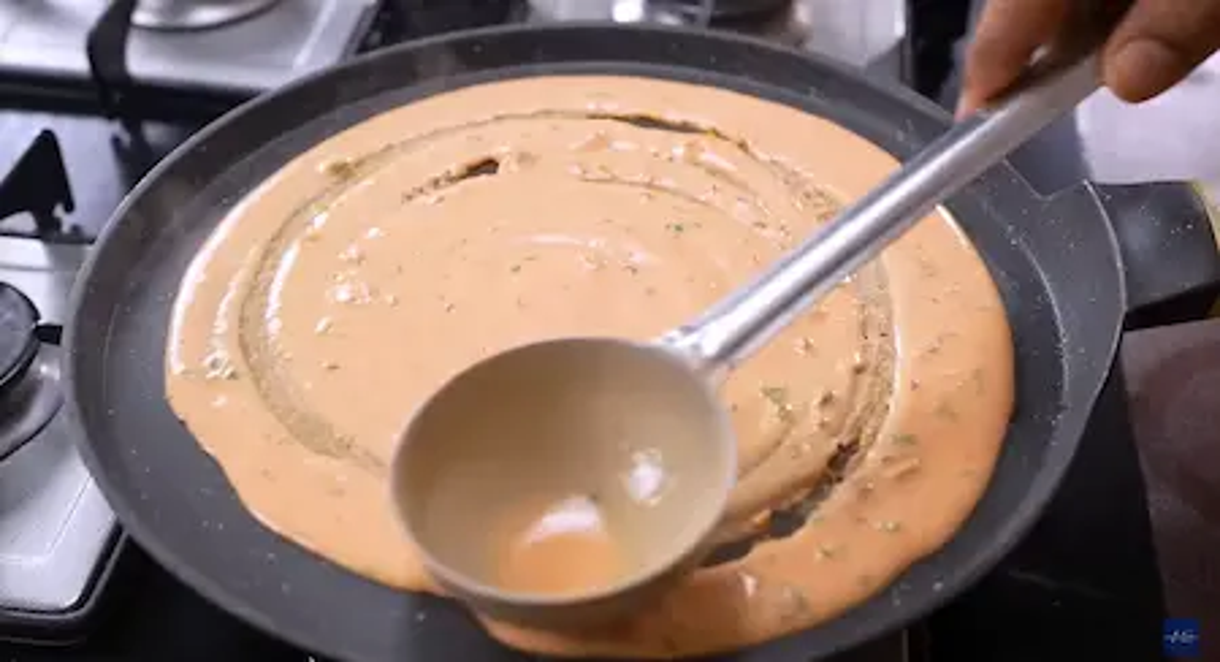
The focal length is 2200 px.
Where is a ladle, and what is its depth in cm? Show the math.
Position in the image: (646, 413)
Opposite edges: (435, 576), (1096, 61)
Size in pixels = sqrt((1096 - 435)^2 + (576 - 61)^2) = 838 px
Physical size ≈ 21.1 cm
Depth = focal length * physical size / size in pixels = 2200 * 21.1 / 838 = 55.4 cm
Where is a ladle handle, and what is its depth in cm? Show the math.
Position in the image: (882, 212)
Opposite edges: (692, 359), (1093, 55)
Size in pixels = sqrt((1093 - 692)^2 + (359 - 55)^2) = 503 px
Physical size ≈ 12.9 cm
Depth = focal length * physical size / size in pixels = 2200 * 12.9 / 503 = 56.4 cm
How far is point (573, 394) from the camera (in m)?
0.562
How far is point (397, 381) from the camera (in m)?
0.600
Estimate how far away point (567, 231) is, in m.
0.646
